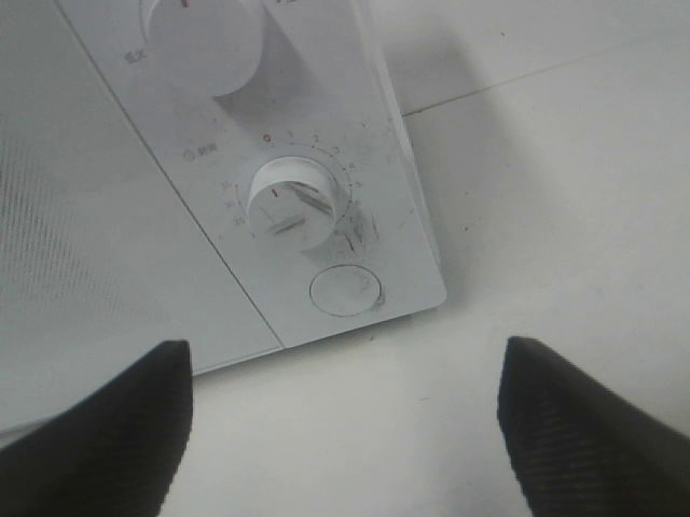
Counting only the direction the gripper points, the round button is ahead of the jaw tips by five inches.
